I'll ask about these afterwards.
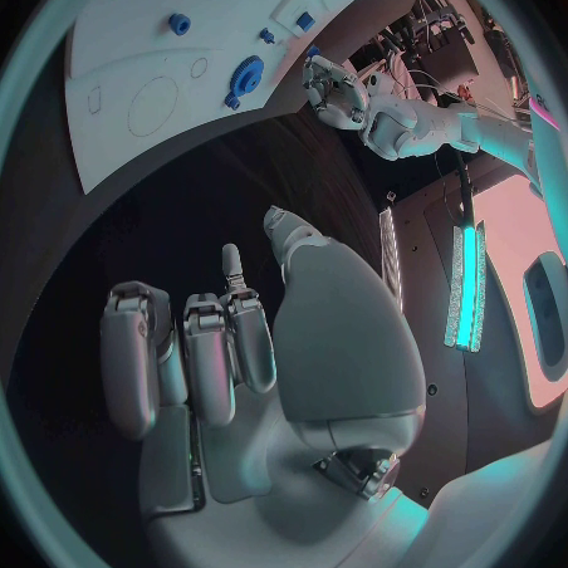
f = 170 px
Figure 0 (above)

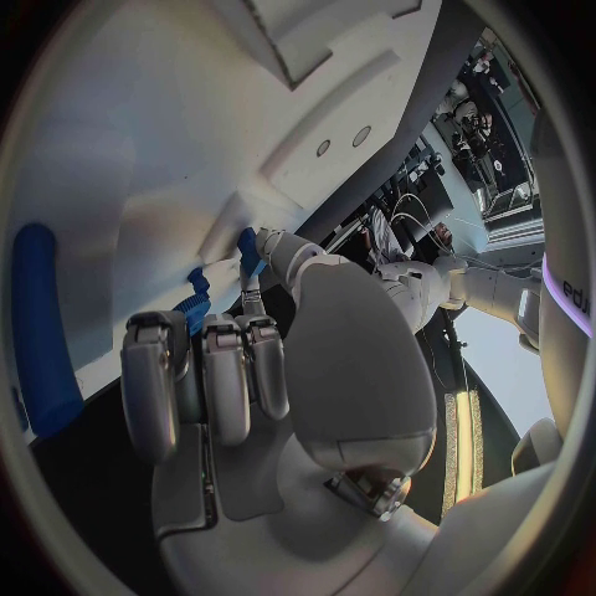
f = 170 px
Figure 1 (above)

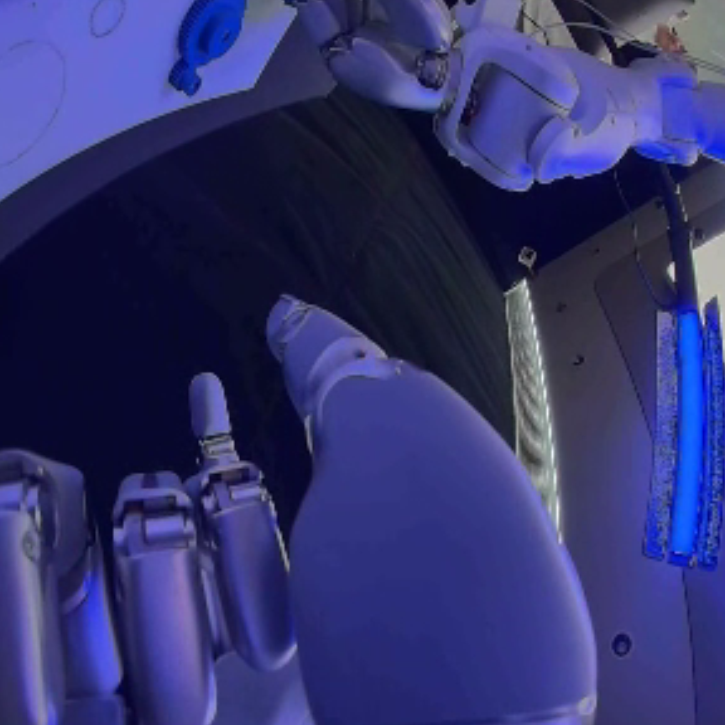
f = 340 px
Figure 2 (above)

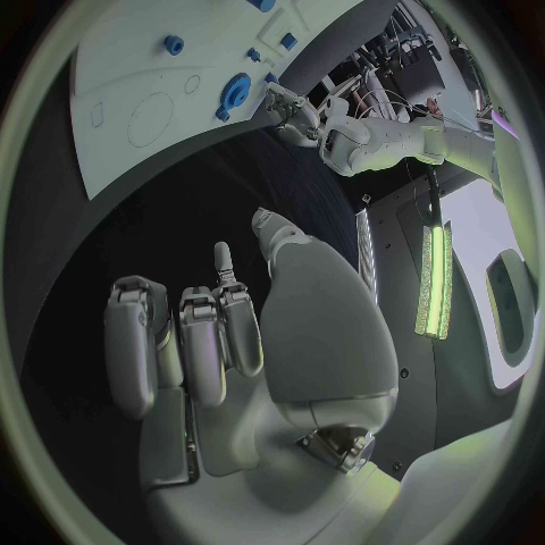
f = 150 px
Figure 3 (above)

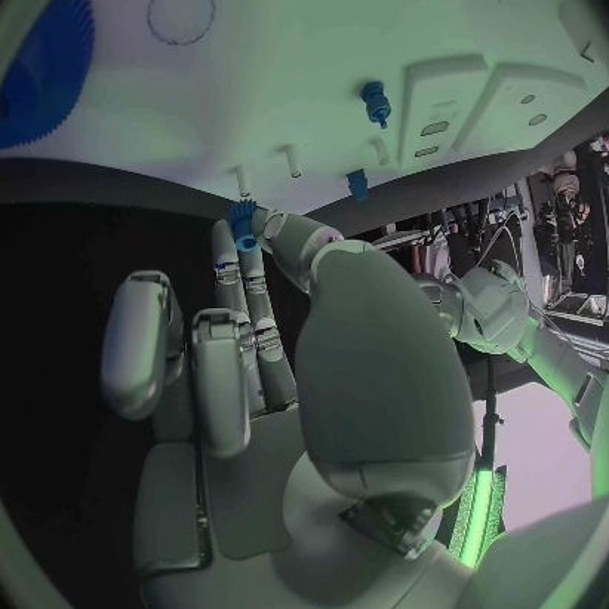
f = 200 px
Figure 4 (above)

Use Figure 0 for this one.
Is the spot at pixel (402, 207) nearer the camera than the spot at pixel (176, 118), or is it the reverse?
The spot at pixel (176, 118).
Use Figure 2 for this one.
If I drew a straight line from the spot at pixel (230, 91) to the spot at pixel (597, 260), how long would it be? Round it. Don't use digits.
Two hundred ninety-two centimetres.
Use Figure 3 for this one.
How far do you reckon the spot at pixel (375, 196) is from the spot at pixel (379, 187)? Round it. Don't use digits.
Nineteen centimetres.
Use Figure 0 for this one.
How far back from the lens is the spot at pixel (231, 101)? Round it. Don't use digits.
Twenty centimetres.
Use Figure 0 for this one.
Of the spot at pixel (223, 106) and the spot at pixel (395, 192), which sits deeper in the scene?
The spot at pixel (395, 192).
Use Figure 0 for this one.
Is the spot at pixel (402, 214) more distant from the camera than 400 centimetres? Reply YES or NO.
NO.
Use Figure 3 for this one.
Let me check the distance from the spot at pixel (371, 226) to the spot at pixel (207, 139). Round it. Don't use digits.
Two hundred eighty-four centimetres.
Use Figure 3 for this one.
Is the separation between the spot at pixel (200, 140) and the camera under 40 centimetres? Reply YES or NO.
YES.
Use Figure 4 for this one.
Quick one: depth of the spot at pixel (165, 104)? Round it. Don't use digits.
Six centimetres.
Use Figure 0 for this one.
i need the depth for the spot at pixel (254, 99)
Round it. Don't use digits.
Twenty-seven centimetres.
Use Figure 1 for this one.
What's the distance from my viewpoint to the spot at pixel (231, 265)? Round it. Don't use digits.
Eighteen centimetres.
